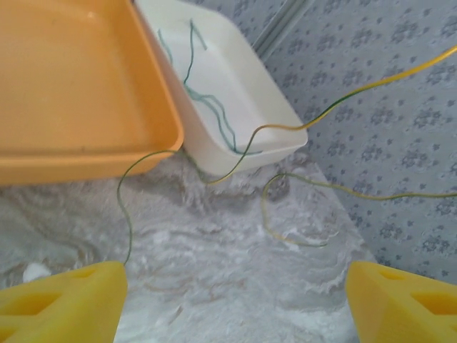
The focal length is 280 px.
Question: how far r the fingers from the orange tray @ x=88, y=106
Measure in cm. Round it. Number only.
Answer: 37

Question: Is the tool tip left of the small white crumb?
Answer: no

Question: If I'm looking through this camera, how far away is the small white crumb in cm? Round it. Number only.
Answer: 26

